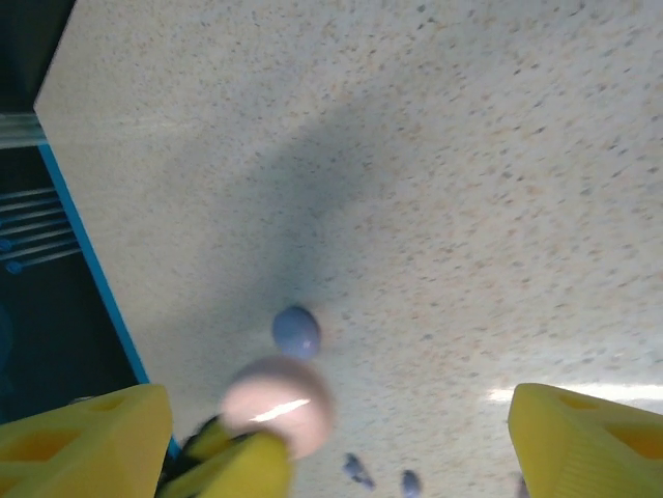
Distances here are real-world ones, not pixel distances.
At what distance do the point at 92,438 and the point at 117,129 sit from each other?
49.7cm

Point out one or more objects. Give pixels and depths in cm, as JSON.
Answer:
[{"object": "lilac round case", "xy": [297, 332], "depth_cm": 34.8}]

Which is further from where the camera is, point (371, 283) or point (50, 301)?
point (50, 301)

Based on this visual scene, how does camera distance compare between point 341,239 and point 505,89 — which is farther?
point 341,239

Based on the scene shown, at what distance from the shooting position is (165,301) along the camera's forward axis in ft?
1.734

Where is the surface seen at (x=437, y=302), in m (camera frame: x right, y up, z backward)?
(0.071, -0.033, -0.275)

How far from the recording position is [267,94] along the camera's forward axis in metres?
0.317

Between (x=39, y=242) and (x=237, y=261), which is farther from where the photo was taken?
(x=39, y=242)

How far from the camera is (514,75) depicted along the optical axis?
20.9 centimetres

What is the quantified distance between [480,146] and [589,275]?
0.091 meters

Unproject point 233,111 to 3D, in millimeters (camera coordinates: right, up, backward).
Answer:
(-85, 121, -346)

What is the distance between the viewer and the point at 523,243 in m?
0.230

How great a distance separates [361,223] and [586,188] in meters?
0.143

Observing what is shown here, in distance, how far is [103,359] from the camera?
67.4 centimetres

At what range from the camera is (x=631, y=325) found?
8.17 inches

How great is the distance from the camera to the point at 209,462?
178 mm

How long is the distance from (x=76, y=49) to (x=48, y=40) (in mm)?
56

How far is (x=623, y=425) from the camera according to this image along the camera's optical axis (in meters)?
0.070
